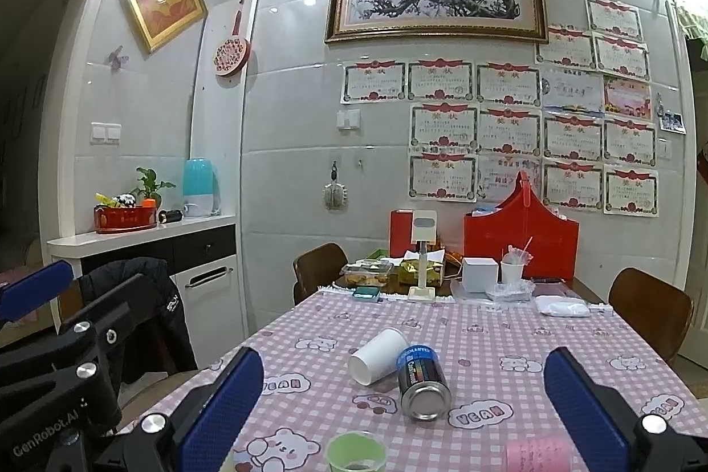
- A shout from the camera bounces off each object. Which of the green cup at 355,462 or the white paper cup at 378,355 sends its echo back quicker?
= the green cup
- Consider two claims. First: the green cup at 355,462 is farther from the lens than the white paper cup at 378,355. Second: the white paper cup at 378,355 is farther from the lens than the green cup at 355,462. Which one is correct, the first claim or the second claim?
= the second claim
